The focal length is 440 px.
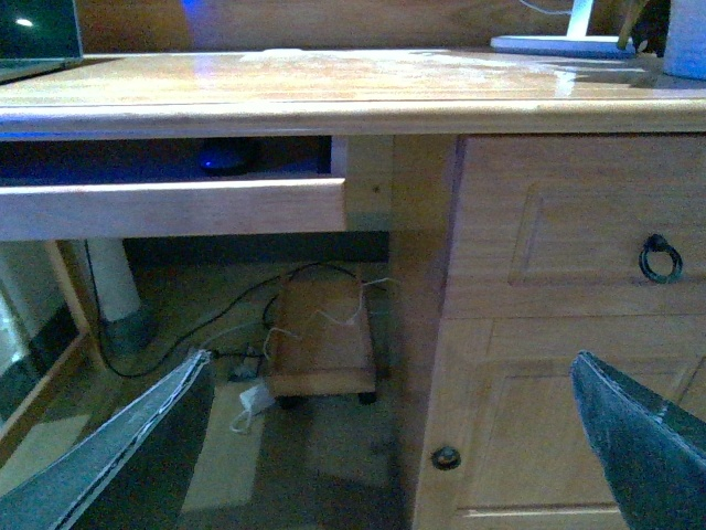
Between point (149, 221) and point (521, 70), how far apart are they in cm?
44.8

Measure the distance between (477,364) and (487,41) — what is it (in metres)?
0.687

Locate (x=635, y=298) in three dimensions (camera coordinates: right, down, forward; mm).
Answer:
(294, 29, 453)

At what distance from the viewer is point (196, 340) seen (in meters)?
1.284

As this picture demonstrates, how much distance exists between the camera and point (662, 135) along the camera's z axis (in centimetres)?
36.2

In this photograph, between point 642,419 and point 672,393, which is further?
point 672,393

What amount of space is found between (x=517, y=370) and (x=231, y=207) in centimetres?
36.9

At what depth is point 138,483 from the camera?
72mm

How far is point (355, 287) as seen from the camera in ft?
4.459

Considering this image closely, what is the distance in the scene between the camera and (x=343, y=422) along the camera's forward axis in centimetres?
104.0

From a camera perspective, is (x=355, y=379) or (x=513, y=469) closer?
(x=513, y=469)

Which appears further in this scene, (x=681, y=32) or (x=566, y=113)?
(x=681, y=32)

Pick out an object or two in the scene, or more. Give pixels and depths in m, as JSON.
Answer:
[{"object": "mouse", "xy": [226, 158], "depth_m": 0.362}]

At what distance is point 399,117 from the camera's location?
34.5cm

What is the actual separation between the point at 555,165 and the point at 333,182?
19.0 cm

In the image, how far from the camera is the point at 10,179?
1.147 feet

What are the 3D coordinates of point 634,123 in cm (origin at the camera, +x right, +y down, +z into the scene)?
(22.6, -11.8, 35.0)

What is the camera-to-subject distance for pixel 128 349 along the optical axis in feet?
4.040
